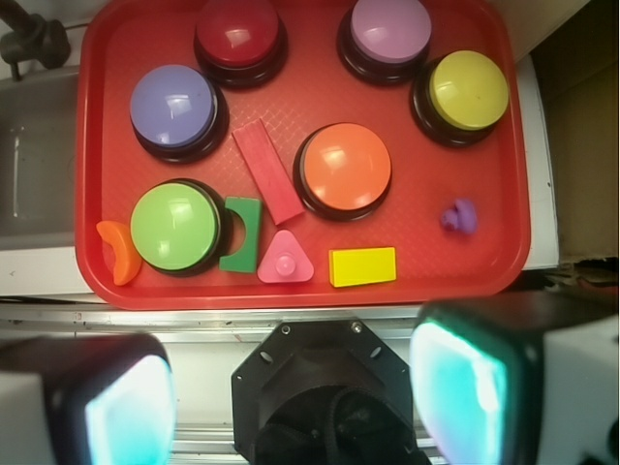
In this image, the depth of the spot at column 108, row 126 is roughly three hundred three millimetres.
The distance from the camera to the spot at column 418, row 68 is two hundred eighty-nine millimetres.
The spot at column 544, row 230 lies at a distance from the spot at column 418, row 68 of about one hundred ninety-seven millimetres.
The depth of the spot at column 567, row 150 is two hundred ninety millimetres.
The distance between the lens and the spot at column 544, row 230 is two hundred ninety-five millimetres.
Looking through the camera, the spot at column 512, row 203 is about two hundred eighty-seven millimetres away.
